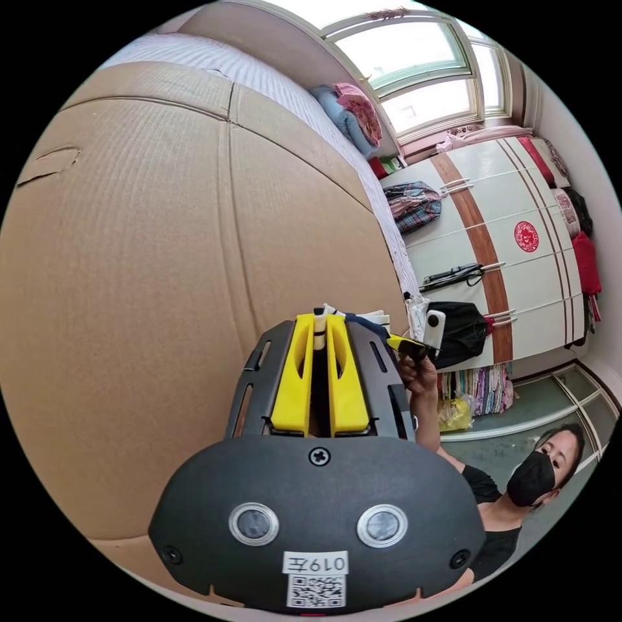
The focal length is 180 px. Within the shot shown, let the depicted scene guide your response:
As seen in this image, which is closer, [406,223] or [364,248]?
[364,248]

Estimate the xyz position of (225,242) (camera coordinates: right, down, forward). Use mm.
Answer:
(-108, -90, 197)

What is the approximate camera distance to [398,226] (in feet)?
6.684

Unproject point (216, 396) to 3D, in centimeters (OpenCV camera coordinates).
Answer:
(-9.9, 8.1, 15.7)

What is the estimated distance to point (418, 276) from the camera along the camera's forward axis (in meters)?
2.141

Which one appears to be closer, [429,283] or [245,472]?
[245,472]

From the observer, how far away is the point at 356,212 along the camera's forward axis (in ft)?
1.951

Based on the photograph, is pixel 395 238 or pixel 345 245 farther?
pixel 395 238

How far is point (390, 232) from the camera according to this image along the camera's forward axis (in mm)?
1145

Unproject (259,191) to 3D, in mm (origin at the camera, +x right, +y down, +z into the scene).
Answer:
(-90, -206, 252)

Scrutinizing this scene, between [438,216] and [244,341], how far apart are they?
263.2 centimetres

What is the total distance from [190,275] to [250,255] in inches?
3.34

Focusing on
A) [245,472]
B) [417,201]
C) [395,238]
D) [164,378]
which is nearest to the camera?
[245,472]

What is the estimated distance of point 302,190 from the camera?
0.350 meters

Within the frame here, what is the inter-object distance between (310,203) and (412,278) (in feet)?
4.066

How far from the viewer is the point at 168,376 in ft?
0.415

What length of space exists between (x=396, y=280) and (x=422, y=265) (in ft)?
5.729

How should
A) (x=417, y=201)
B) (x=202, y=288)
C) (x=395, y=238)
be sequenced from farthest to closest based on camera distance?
(x=417, y=201) → (x=395, y=238) → (x=202, y=288)

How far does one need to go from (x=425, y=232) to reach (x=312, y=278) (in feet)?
8.127

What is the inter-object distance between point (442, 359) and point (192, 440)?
2435mm

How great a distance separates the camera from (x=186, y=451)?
0.117 meters

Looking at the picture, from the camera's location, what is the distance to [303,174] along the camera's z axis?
37.1 centimetres

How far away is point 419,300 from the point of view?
1.060 m
